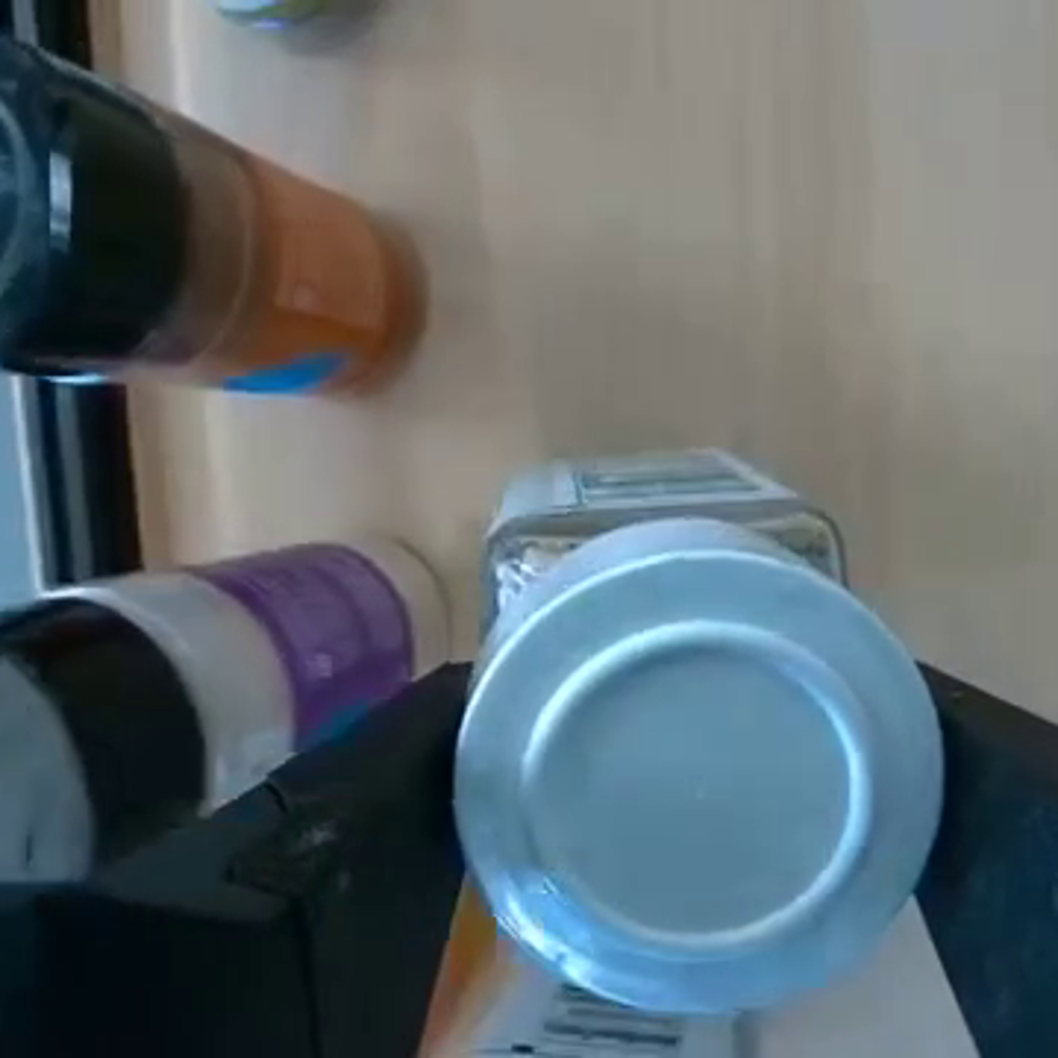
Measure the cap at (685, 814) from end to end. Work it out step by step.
Physical size ≈ 4.2 cm
Edge pixels: (623, 1002), (775, 544)
Apparent size = √((775 − 623)² + (1002 − 544)²) = 483 px
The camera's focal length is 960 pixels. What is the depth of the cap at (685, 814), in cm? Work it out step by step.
Distance = focal length × physical size / apparent size = 960 × 4.2 / 483 = 8.3 cm
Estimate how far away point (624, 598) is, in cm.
8.1
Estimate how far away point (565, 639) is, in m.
0.08
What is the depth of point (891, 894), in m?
0.08
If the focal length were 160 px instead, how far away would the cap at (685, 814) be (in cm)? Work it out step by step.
Distance = focal length × physical size / apparent size = 160 × 4.2 / 483 = 1.4 cm
